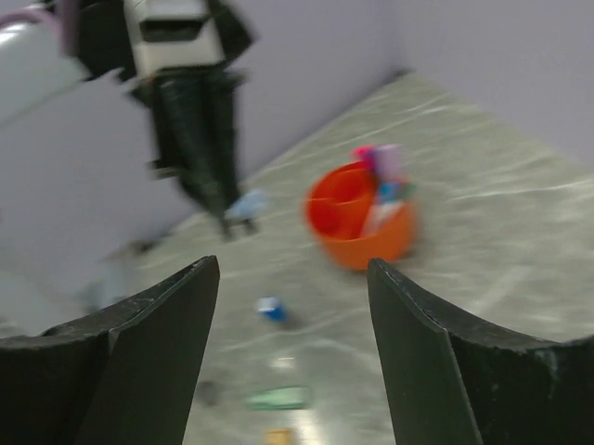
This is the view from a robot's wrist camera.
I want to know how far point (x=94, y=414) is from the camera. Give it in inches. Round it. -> 3
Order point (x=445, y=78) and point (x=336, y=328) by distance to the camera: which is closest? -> point (x=336, y=328)
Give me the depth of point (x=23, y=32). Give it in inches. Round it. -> 11
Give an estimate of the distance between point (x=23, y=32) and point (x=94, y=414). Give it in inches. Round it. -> 13
